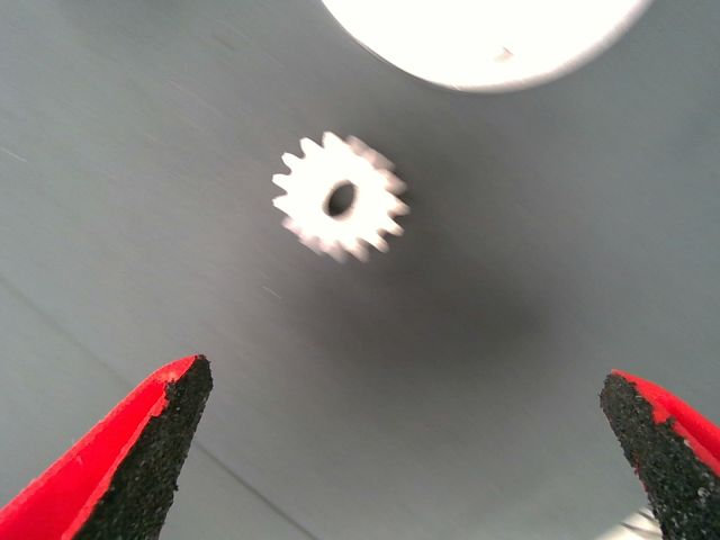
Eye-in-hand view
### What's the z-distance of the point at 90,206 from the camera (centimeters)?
It's roughly 17.2 cm from the lens.

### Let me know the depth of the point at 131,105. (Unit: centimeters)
Looks like 16.2 cm.

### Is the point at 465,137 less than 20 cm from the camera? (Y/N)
Y

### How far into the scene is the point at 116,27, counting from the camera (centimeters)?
About 15.5 cm.

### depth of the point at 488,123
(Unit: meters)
Roughly 0.168 m.

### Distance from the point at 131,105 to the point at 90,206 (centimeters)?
4.3 cm or so.

